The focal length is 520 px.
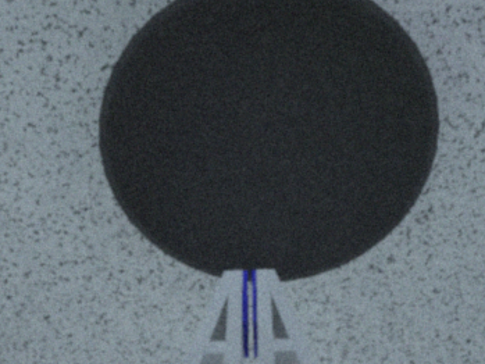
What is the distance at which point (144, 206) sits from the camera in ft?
0.772

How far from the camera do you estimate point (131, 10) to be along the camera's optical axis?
0.779 feet

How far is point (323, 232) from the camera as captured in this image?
25.4 centimetres

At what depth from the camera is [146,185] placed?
0.240m

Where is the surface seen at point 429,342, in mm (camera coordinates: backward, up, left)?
(-342, -104, -122)

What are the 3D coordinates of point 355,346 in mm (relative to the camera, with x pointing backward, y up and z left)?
(-343, -106, -73)

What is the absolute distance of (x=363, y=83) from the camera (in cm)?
24.0

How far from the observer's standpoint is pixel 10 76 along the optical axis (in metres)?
0.252

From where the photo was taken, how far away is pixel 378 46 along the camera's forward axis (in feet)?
0.709

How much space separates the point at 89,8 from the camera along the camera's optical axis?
237 millimetres

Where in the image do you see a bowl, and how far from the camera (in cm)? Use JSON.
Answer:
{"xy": [268, 125], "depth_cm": 26.2}

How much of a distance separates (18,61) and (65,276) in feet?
0.421
